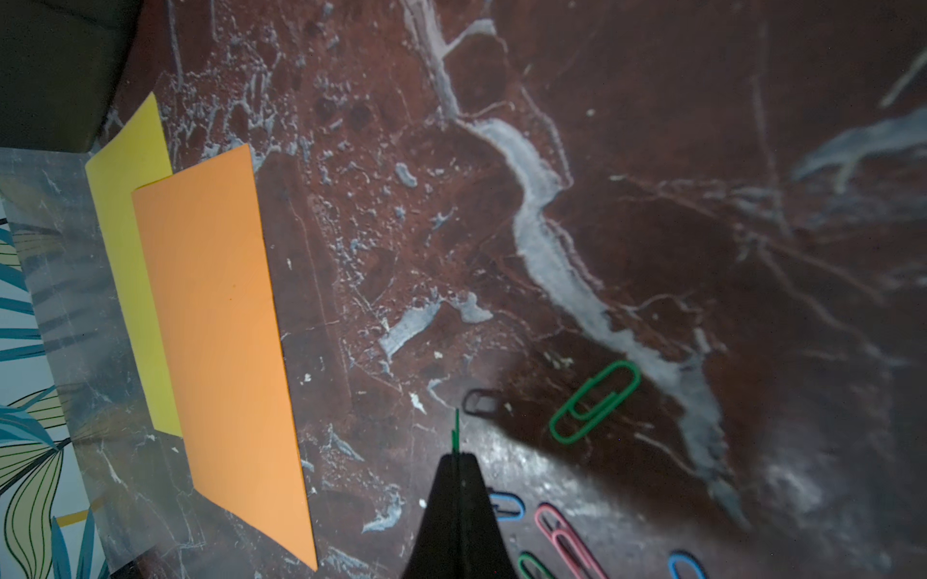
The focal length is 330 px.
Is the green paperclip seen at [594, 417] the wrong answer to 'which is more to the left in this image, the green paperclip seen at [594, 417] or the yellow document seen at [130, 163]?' yes
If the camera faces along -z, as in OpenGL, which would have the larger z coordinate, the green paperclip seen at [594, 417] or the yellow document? the green paperclip
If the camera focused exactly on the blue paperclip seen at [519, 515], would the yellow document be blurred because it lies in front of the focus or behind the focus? behind the focus
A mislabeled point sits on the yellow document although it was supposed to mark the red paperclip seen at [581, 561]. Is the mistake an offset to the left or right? left
